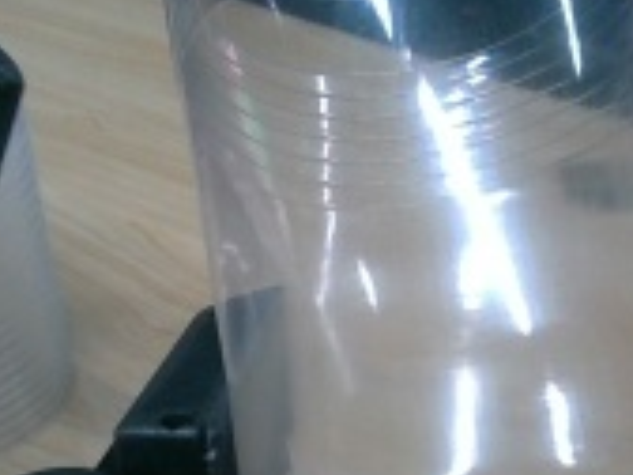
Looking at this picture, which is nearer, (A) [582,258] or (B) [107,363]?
(A) [582,258]

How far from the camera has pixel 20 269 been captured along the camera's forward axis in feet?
0.769

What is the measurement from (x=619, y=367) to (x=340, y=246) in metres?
0.027

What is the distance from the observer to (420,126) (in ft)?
0.243

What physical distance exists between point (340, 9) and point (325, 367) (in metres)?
0.033

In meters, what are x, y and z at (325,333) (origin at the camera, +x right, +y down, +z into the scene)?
(0.001, 0.009, 0.073)

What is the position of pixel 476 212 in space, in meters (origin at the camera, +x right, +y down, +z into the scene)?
(0.014, -0.002, 0.073)

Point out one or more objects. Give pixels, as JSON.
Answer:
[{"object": "clear ribbed plastic cup", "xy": [457, 224]}]

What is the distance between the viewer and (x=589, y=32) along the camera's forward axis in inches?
2.98

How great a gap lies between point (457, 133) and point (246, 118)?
0.020 m

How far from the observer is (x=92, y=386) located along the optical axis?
27.7 cm

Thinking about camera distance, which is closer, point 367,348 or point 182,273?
point 367,348

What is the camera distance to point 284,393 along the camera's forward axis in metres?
0.074

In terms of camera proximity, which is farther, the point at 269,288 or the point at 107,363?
the point at 107,363

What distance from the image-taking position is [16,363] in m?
0.246

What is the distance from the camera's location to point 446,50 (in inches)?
2.95

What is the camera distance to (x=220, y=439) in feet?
0.248

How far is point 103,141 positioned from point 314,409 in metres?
0.363
